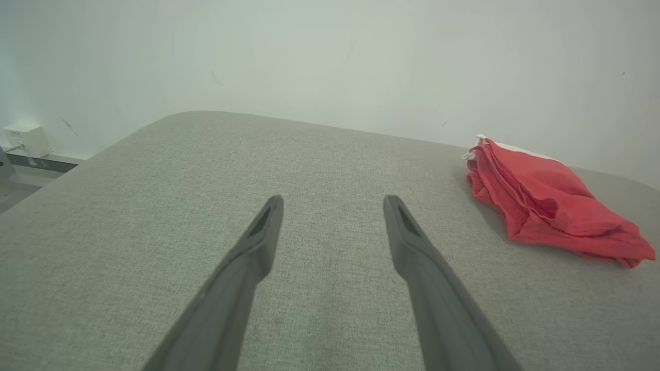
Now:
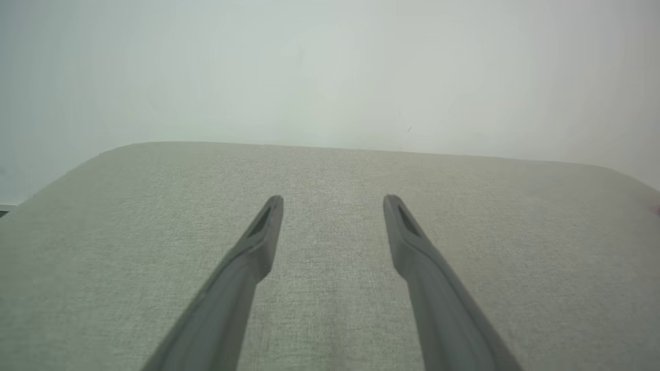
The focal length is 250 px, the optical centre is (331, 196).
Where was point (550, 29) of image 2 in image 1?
[595, 40]
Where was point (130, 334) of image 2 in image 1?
[221, 243]
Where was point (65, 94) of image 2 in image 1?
[135, 61]
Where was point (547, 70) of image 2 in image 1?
[588, 79]
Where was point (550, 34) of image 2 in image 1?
[594, 44]
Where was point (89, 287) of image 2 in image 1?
[185, 209]
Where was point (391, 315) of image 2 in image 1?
hidden
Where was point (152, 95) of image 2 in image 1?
[212, 70]
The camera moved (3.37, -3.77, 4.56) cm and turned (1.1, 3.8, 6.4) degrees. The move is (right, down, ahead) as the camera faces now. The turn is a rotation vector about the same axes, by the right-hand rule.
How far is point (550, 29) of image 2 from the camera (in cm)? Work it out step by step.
Same point in image 1: (595, 40)
Lens distortion: too large to triangulate
Depth by eye ~ 50.6 cm
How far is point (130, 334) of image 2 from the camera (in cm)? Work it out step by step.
Same point in image 1: (221, 243)
Lens distortion: too large to triangulate
Depth by eye ~ 16.2 cm
